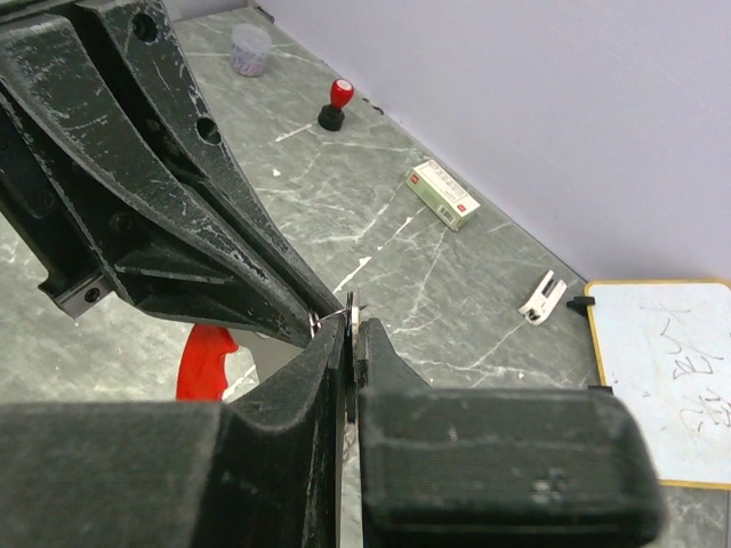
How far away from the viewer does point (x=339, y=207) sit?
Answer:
Approximately 64.2 cm.
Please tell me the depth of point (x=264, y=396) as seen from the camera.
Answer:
Approximately 8.1 cm.
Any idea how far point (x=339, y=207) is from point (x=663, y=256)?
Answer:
Approximately 51.3 cm.
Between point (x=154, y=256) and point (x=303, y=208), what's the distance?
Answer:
Approximately 46.3 cm.
